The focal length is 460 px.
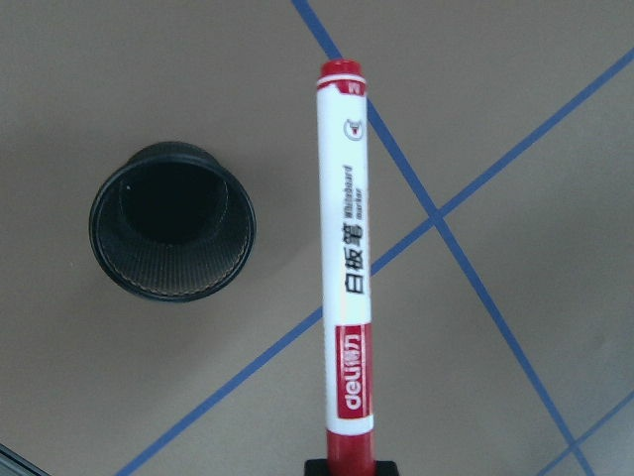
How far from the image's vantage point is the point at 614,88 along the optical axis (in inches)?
17.58

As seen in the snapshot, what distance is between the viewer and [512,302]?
50.5 centimetres

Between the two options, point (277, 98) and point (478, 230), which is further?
point (478, 230)

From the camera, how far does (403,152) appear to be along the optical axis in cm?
40.5

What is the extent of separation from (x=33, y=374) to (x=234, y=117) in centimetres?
26.6

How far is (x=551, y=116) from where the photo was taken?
0.436 m

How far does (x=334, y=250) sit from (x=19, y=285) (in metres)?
0.313

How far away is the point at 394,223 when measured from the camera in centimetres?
42.7

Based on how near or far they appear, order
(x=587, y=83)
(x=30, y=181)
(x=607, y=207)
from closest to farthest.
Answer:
(x=30, y=181) → (x=587, y=83) → (x=607, y=207)

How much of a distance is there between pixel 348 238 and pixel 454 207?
1.068 ft

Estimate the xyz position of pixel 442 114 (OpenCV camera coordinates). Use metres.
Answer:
(0.110, -0.110, 0.403)

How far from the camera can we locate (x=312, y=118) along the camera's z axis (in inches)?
14.64

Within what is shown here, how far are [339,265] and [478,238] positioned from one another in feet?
1.169

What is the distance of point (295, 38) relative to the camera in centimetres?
34.7

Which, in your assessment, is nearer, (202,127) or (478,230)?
(202,127)

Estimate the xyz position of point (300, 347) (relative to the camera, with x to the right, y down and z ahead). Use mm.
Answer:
(-16, 104, 443)

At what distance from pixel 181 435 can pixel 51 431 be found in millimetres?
112

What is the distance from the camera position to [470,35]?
0.385 metres

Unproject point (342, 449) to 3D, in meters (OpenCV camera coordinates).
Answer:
(0.008, 0.064, 0.141)

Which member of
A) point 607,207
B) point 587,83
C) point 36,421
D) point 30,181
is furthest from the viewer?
point 607,207

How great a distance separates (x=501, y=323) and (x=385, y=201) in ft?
0.700

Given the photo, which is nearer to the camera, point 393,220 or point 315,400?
point 393,220

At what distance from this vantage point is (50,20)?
29.9 cm
